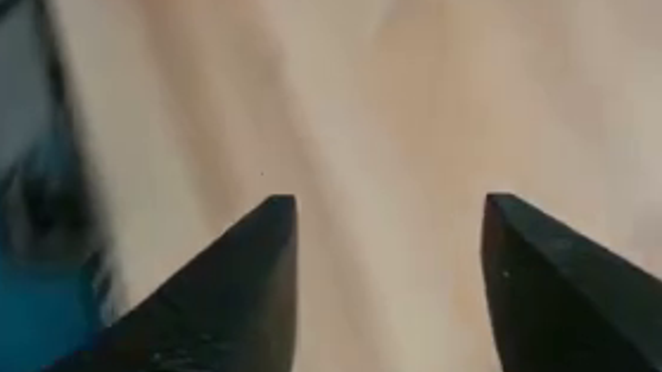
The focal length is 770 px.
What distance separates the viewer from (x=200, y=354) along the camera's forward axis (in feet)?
0.22

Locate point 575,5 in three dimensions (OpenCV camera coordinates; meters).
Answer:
(0.092, -0.068, 0.289)

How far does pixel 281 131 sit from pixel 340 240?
60mm

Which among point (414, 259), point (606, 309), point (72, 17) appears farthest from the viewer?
point (72, 17)

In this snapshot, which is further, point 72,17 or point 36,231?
point 72,17

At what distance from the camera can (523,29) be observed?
0.982ft

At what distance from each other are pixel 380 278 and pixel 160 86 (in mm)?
166

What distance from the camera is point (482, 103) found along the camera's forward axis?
1.009ft

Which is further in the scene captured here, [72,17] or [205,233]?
[72,17]

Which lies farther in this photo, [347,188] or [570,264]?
[347,188]

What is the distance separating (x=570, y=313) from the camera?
0.08m

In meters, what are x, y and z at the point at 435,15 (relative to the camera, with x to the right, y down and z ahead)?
(0.044, -0.072, 0.322)

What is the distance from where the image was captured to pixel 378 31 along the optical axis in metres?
0.34

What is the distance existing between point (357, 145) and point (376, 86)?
0.03 m

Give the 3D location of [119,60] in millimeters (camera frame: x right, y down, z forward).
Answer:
(-117, -70, 431)

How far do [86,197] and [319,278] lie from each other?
157 millimetres

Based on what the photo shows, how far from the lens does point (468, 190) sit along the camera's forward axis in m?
0.31

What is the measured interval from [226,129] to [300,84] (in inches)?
1.89

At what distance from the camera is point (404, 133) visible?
0.33 metres

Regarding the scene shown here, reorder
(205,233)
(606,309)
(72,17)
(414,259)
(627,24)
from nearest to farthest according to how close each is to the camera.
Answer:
1. (606,309)
2. (627,24)
3. (414,259)
4. (205,233)
5. (72,17)

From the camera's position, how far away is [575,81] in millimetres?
287

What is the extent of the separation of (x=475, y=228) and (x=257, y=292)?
9.33 inches

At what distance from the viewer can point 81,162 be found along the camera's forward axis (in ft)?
1.45
